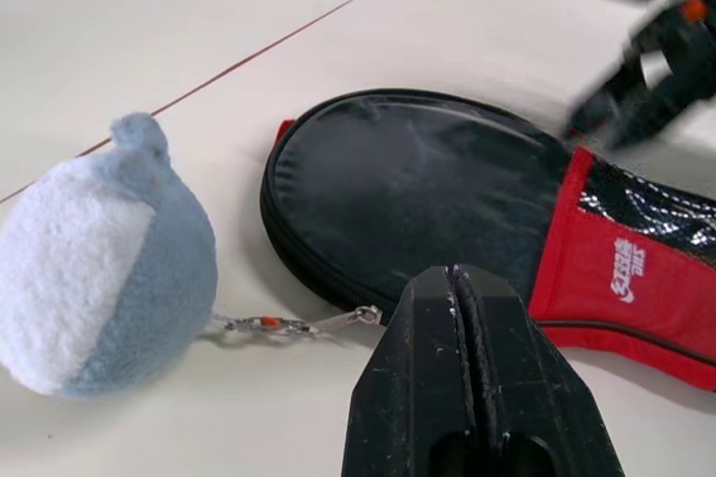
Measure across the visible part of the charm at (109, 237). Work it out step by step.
Physical size ≈ 7.3 cm
Opposite edges: (109, 149), (109, 393)
Apparent size = 393 - 149 = 244 px
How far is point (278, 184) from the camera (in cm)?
23.8
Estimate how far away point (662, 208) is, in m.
0.285
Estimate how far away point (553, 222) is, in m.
0.257
